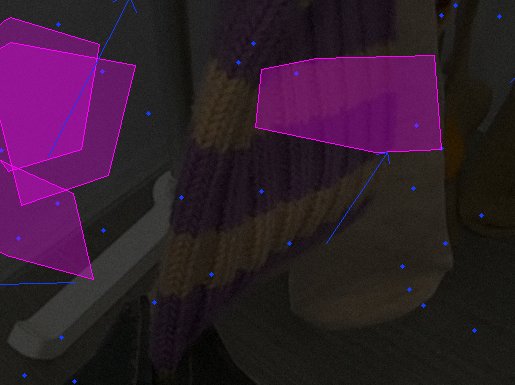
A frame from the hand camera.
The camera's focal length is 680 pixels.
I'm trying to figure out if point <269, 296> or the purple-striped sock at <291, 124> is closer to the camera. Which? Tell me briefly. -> The purple-striped sock at <291, 124>, I think.
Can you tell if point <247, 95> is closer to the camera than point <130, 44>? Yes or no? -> Yes.
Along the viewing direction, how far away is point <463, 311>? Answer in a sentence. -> The depth is 0.487m.
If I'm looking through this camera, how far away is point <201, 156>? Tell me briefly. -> Approximately 0.092m.
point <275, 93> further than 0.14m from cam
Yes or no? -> No.
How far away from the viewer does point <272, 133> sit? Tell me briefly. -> Roughly 0.101m.
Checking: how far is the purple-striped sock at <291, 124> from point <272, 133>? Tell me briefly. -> Somewhere around 0.004m.
